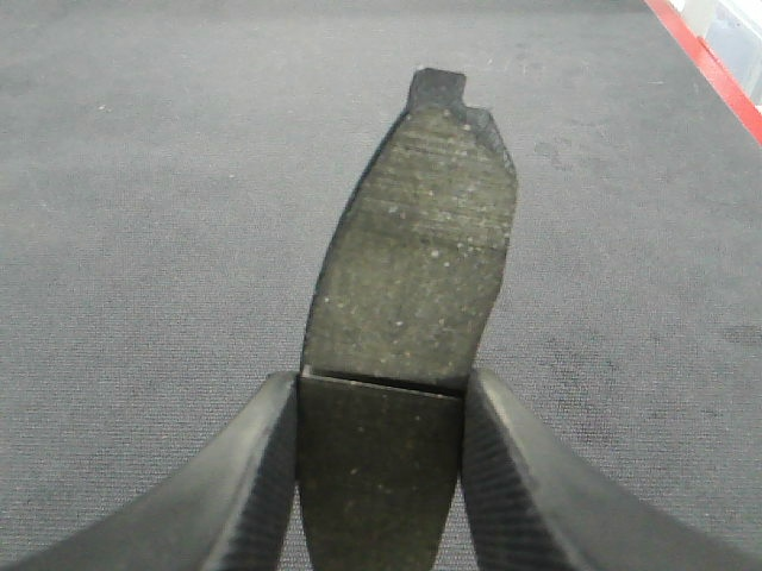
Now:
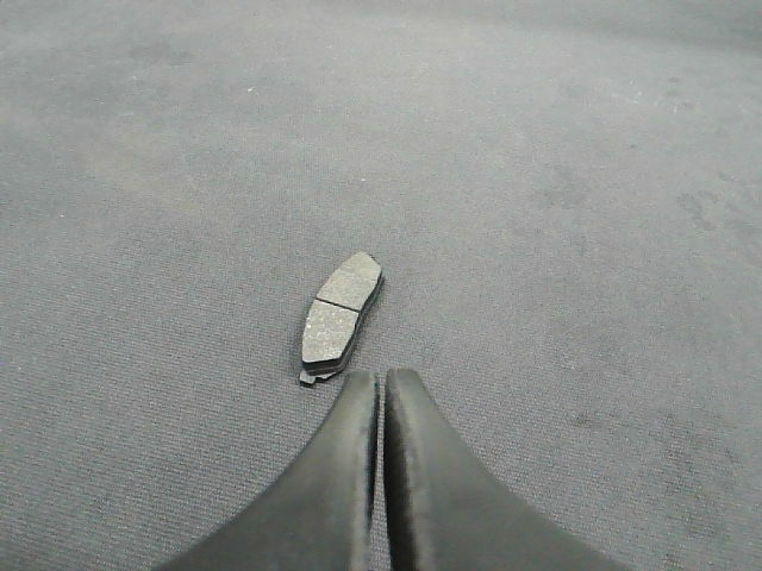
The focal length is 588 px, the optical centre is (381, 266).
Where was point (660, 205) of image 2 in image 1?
[520, 155]
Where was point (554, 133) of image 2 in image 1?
hidden
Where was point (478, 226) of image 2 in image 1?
hidden
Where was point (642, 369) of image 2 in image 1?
[522, 303]
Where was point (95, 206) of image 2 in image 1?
out of view
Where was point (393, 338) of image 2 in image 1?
[279, 321]
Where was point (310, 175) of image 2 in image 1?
[174, 180]
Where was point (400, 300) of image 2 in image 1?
[282, 283]
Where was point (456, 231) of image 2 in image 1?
[331, 209]
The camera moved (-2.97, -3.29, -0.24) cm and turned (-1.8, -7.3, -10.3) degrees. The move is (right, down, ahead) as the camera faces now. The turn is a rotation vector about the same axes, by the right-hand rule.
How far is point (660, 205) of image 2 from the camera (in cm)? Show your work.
Match in image 1: (520, 155)
Lens distortion: small
Without the rotation = (520, 155) rotated by (1.8, 7.3, 10.3) degrees = (623, 166)
Disparity in y = 166 - 205 = -39 px
Pixels from centre = 166 - 266 = -100 px
Depth = (focal length · move down - pixels from centre · move ahead) / disparity = (588 · (-3.29) - (-100) · (-0.24)) / (-39) = (-1934.52 - 24) / (-39) = -1958.52 / (-39) = 50.2 cm
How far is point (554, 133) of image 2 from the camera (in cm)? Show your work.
Match in image 1: hidden, so can't triangulate
Depth ≈ 57.0 cm
